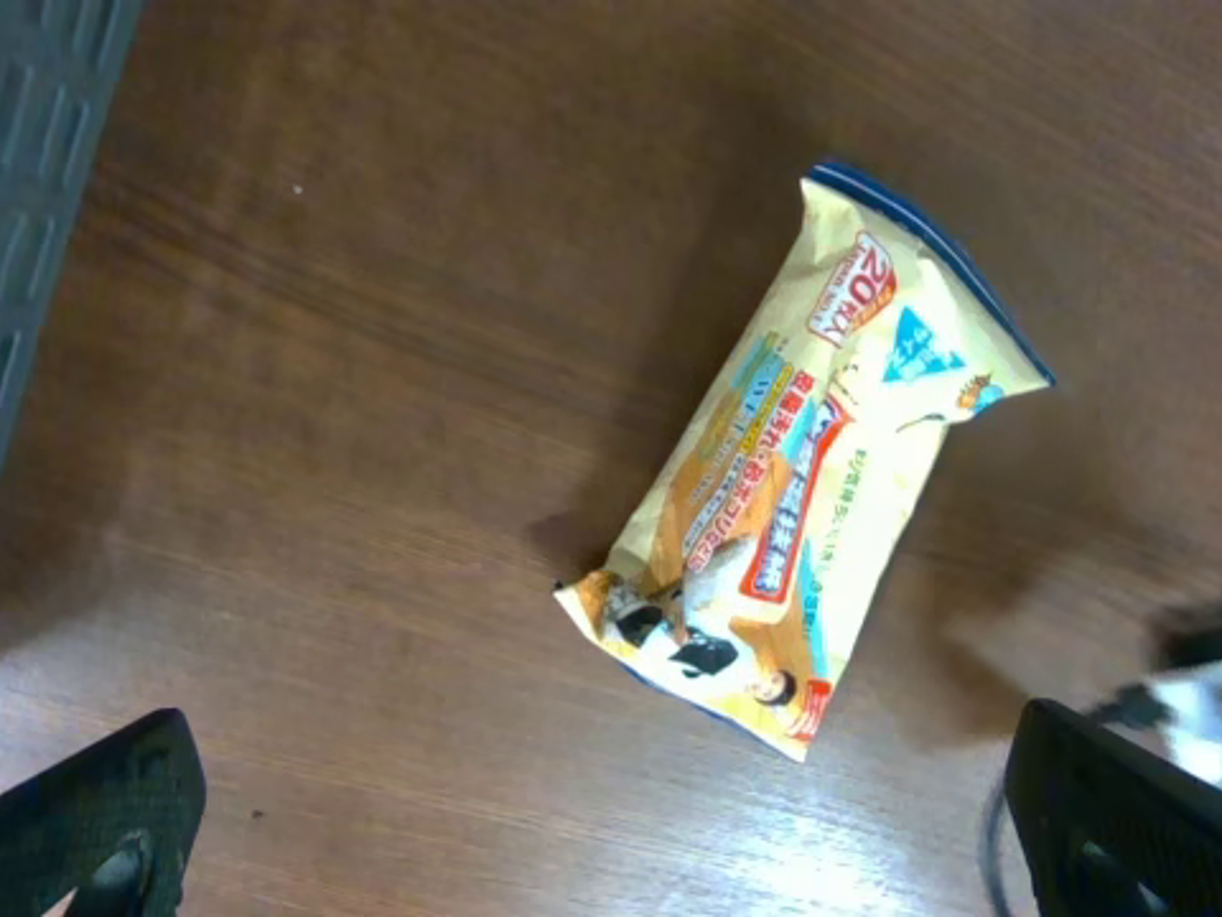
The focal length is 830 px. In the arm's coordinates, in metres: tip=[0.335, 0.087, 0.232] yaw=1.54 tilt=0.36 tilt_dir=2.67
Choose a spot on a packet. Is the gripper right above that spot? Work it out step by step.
Packet: pixel (882, 347)
Where the gripper would land: (515, 462)
Error right in the image ≈ 0.134 m
Error up in the image ≈ 0.047 m
Image right, in the arm's axes = (cos(yaw), sin(yaw)) = (cos(1.54), sin(1.54)) = (0.031, 1.000)
Image up, in the arm's axes = (-sin(yaw), cos(yaw)) = (-1.000, 0.031)
Move = error right · image right + error up · image up = 0.134 · (0.031, 1.000) + 0.047 · (-1.000, 0.031) = (-0.043, 0.135) m
New position = tip + move = (0.335, 0.087) + (-0.043, 0.135) = (0.292, 0.222) m
Distance to move = √((-0.043)² + 0.135²) = 0.142 m
Lined up (within 0.02 m)? 0.142 ≥ 0.02, so no
